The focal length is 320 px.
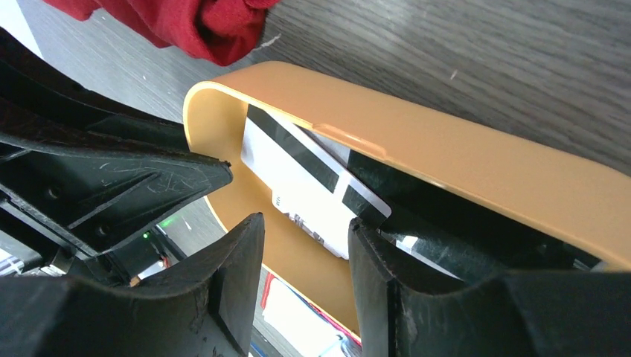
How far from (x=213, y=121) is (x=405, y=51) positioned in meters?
0.100

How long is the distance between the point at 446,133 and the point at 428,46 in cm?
3.1

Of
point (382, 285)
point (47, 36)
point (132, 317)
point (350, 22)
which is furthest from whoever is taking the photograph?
point (47, 36)

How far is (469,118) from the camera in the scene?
0.359 ft

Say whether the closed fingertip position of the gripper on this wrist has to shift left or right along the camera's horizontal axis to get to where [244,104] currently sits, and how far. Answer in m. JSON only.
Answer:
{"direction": "left", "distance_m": 0.032}

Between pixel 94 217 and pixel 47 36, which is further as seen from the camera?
pixel 47 36

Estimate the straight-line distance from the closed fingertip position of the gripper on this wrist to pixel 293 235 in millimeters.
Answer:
35

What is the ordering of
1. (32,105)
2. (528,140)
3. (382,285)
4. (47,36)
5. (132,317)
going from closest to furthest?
(132,317) → (382,285) → (528,140) → (32,105) → (47,36)

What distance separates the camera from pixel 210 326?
0.070 meters

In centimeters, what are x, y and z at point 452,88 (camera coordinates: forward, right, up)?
(10.8, 4.7, 3.2)

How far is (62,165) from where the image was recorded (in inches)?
5.67

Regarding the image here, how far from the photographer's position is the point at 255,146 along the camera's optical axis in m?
0.173

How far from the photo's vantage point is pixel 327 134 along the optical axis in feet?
0.324

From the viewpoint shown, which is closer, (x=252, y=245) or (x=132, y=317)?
(x=132, y=317)

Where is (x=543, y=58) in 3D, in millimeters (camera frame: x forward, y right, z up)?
(88, 64, 34)

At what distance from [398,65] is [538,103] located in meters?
0.046

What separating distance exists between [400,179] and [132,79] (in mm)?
266

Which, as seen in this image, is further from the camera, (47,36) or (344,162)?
(47,36)

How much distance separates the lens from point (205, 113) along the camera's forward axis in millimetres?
158

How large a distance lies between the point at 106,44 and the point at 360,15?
10.56 inches

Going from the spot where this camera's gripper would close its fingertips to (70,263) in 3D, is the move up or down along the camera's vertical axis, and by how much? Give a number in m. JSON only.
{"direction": "down", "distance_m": 0.022}

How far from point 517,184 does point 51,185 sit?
0.605ft

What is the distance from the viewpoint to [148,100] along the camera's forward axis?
280 millimetres

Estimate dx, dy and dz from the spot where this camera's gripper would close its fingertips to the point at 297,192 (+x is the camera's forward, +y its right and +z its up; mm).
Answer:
(18, -4, 13)

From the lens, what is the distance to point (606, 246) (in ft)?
0.216

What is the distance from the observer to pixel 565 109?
0.090 metres

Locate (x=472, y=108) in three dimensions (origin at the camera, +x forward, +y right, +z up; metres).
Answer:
(0.107, 0.054, 0.025)
